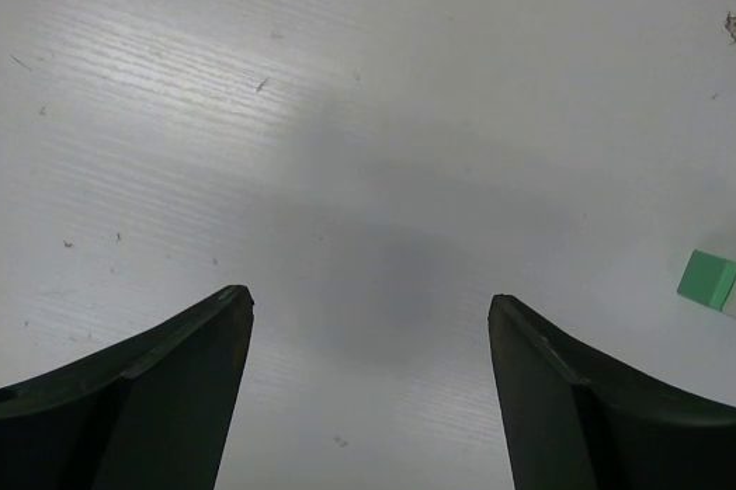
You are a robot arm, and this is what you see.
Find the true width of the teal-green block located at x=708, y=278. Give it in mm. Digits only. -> 29
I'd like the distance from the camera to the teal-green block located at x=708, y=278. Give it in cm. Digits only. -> 32.7
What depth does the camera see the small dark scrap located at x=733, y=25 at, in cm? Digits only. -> 31.7
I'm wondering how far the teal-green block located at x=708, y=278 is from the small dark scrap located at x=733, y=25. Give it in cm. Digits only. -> 14.8
